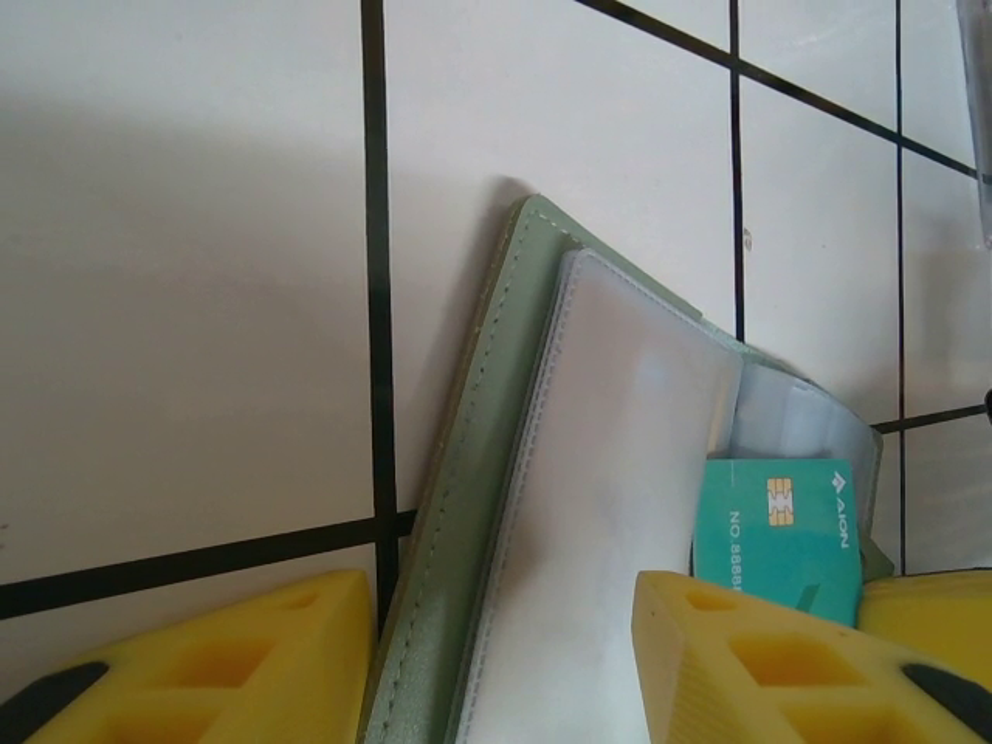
would moving the gripper left put more distance between it and the teal credit card at (x=775, y=537)?
(A) No
(B) Yes
B

From the camera's view, to reach the sage-green card holder at (x=496, y=465), which way must the teal credit card at (x=775, y=537) travel horizontally?
(A) right
(B) left
B

Should the gripper move down or up in the image if it needs to close in on the sage-green card holder at (x=496, y=465)?
(A) down
(B) up
B

